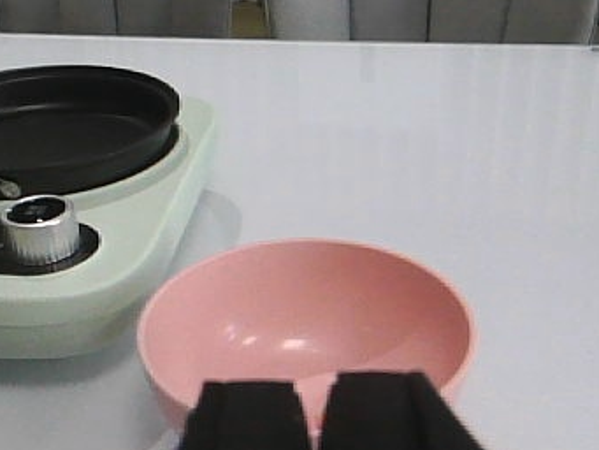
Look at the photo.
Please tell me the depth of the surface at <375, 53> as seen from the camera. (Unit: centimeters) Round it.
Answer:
I'd say 85 centimeters.
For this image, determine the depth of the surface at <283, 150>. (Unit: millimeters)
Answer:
The depth is 641 millimeters.
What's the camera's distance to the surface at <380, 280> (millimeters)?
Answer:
It's roughly 391 millimeters from the lens.
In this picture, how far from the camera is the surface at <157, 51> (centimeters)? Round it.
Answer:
About 86 centimeters from the camera.
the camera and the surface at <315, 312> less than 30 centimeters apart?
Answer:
No.
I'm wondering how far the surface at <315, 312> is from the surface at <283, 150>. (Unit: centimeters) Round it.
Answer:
Around 26 centimeters, point to point.
